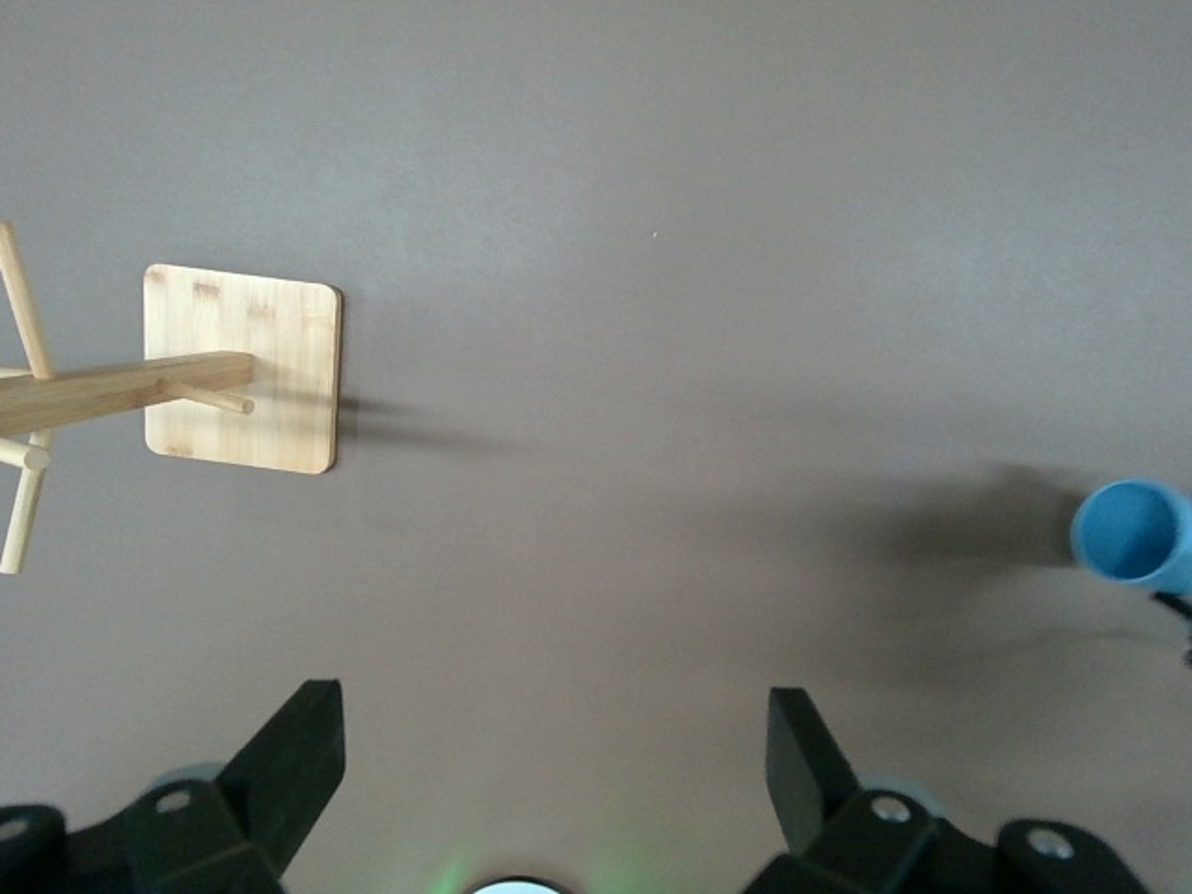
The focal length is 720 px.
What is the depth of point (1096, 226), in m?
0.569
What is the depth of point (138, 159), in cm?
57.5
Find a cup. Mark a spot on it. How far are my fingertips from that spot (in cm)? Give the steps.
Where the fingertips would meet: at (556, 728), depth ≈ 16.4 cm
Cup: at (1135, 535), depth ≈ 55.1 cm
Forward = object depth - fingertip depth = 55.1 - 16.4 = 38.7 cm
Right of the fingertips ≈ 42.1 cm
Down from the fingertips ≈ 0.0 cm
Straight-line distance = √(forward² + right² + down²) = √(38.7² + 42.1² + 0.0²) = 57.2 cm
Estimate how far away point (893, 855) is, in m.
0.097
